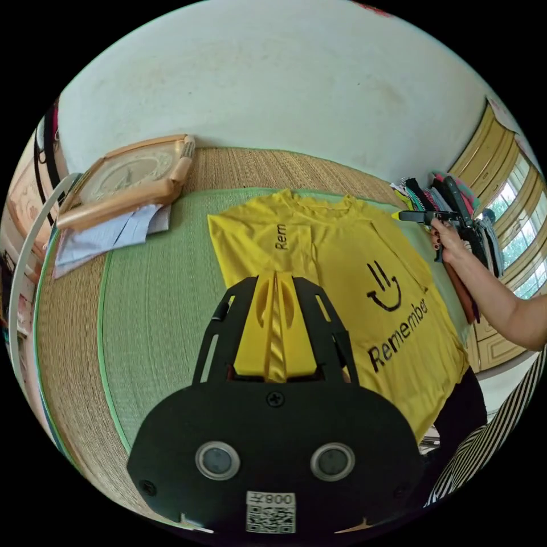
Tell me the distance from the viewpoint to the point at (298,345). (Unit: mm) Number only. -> 71
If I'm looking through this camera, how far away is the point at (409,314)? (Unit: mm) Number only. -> 246
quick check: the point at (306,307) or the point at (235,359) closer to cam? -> point at (235,359)
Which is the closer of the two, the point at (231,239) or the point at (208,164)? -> point at (231,239)
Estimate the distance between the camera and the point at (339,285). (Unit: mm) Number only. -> 239
